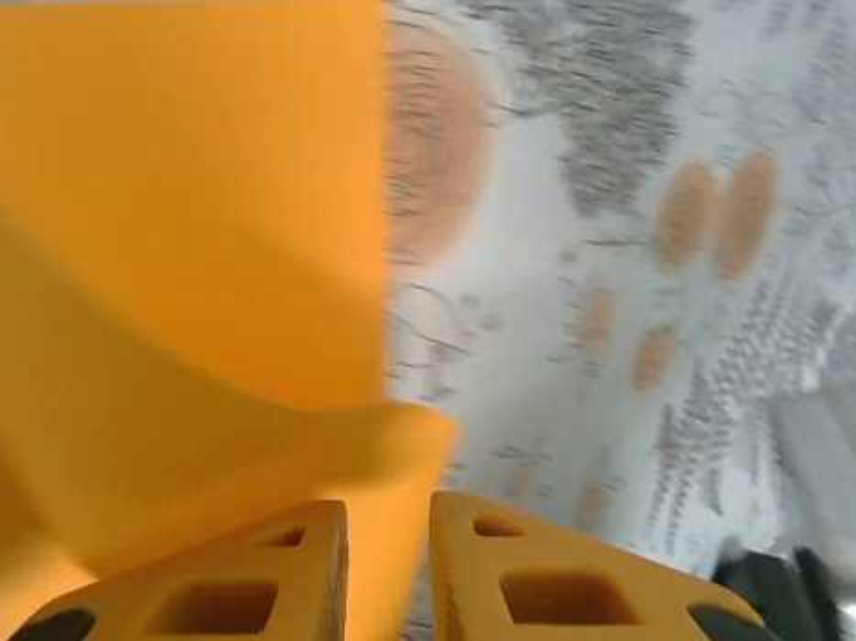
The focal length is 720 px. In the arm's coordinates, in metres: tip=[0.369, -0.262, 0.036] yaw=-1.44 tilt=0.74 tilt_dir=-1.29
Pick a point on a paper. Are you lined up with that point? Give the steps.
Paper: pixel (164, 282)
Where the gripper would land if lowered straight down: (286, 456)
Error right in the picture ~ -0.015 m
Error up in the picture ~ 0.032 m
Picture right, in the arm's axes = (cos(yaw), sin(yaw)) = (cos(-1.44), sin(-1.44)) = (0.130, -0.991)
Picture up, in the arm's axes = (-sin(yaw), cos(yaw)) = (0.991, 0.130)
Move = error right * picture right + error up * picture up = -0.015 * (0.130, -0.991) + 0.032 * (0.991, 0.130) = (0.030, 0.019) m
Target = tip + move = (0.369, -0.262) + (0.030, 0.019) = (0.399, -0.243) m
Length of the move = sqrt(0.030**2 + 0.019**2) = 0.036 m
Lined up (within 0.02 m)? 0.036 >= 0.02, so no
